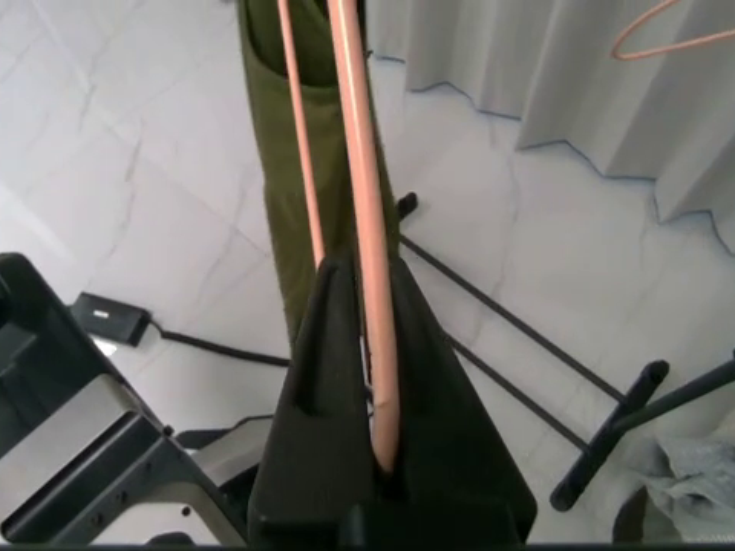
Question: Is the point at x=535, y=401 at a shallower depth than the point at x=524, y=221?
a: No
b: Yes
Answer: b

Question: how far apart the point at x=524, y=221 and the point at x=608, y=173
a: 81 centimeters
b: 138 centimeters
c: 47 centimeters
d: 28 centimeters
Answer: d

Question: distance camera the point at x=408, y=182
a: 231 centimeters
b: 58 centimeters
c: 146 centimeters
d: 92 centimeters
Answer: c

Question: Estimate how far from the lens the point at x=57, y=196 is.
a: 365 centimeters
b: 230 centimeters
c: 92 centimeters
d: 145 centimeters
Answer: d

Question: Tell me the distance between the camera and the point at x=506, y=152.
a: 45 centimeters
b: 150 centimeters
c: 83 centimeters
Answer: b

